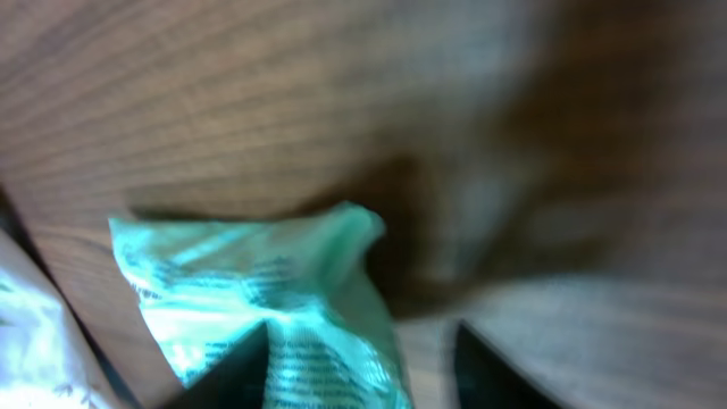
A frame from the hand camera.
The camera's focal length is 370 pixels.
How far does the camera sit from the point at (x=277, y=191) in metres?
0.114
How far does the camera sit from the point at (x=686, y=132) in metres?
0.068
How far does the camera sit from the point at (x=384, y=28) in metres?
0.080
How far does the camera sit from the point at (x=496, y=59) in metres?
0.074
How far does the camera sit from the point at (x=533, y=332) in metres?
0.102
How far does the camera sit from the point at (x=63, y=25) in metres?
0.116
